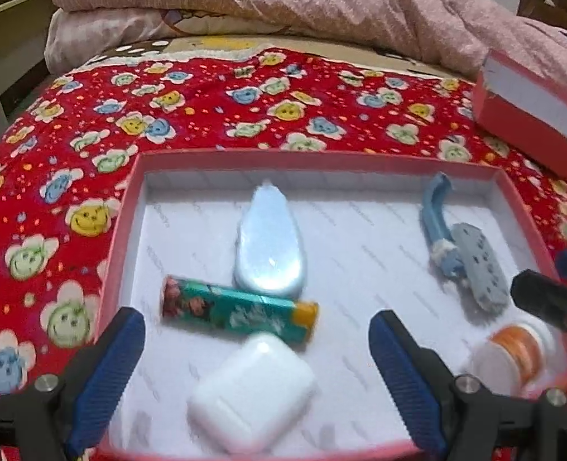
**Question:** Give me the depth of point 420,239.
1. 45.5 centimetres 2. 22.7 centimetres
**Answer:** 2. 22.7 centimetres

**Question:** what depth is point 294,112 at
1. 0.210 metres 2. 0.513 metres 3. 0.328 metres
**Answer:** 3. 0.328 metres

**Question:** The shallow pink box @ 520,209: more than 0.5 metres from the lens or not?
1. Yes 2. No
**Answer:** 2. No

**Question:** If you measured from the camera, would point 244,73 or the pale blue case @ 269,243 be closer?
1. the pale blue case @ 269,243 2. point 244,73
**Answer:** 1. the pale blue case @ 269,243

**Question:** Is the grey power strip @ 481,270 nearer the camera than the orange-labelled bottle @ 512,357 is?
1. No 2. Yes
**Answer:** 1. No

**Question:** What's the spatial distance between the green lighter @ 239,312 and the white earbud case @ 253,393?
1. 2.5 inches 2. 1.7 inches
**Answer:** 2. 1.7 inches

